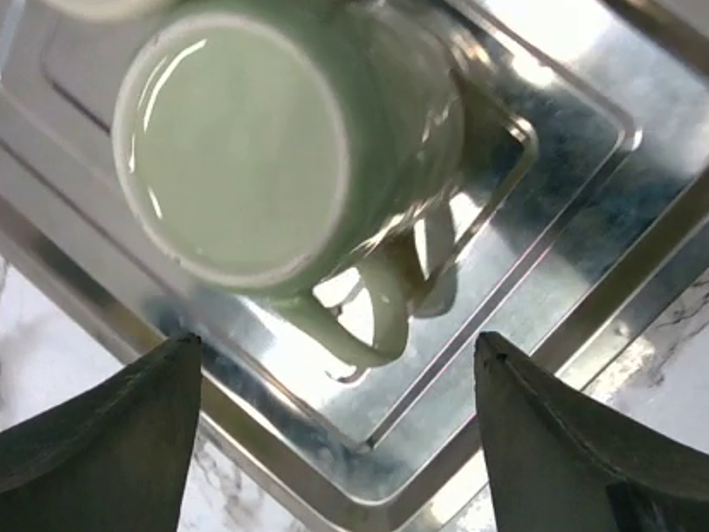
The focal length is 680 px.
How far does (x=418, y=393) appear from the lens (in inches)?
10.82

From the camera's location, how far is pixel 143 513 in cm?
10.8

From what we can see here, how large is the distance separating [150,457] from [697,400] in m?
0.199

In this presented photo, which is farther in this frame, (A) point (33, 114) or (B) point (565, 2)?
(A) point (33, 114)

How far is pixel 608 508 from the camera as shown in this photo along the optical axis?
65mm

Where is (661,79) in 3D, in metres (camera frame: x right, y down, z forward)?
(0.097, -0.059, 0.210)

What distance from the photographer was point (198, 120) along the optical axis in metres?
0.175

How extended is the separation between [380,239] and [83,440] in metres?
0.118

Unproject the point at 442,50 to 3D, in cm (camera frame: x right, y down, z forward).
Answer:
(3.0, -7.5, 23.3)

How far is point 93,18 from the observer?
0.183m

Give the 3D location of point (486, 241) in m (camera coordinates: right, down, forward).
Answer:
(0.048, -0.009, 0.247)

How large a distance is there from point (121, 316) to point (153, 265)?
34 mm

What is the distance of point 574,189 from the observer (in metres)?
0.230

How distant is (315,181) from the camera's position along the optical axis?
166mm

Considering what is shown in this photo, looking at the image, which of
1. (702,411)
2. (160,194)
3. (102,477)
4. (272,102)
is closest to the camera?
(102,477)

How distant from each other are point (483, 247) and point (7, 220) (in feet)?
0.759

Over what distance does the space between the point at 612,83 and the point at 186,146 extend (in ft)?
0.447

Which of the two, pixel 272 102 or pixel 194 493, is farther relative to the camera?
pixel 194 493

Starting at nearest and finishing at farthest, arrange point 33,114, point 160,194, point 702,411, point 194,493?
point 160,194, point 702,411, point 33,114, point 194,493

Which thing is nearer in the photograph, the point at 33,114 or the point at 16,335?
the point at 33,114

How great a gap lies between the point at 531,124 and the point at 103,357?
23.5cm

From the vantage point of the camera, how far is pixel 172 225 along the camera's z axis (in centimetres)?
18.8

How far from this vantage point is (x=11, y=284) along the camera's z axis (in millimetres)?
349
